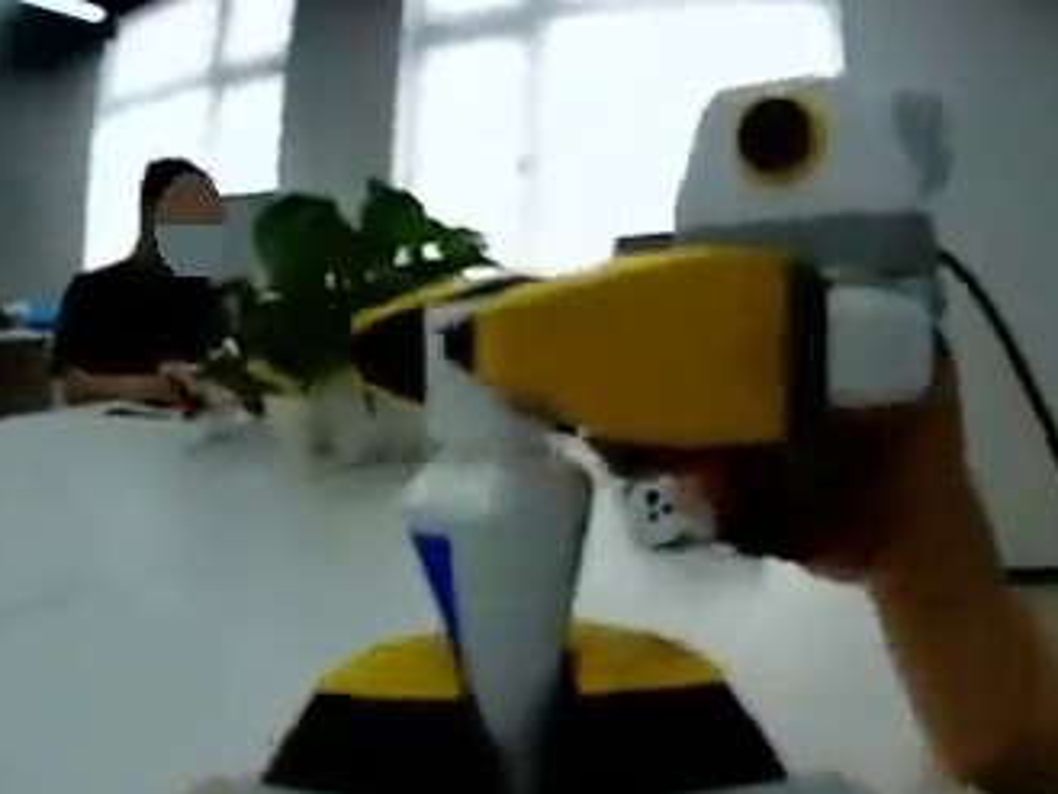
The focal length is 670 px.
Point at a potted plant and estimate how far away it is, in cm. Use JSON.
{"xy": [329, 268], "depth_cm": 83.6}
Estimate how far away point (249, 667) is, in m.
0.343
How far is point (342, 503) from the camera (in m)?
0.670
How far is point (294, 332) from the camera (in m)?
0.821
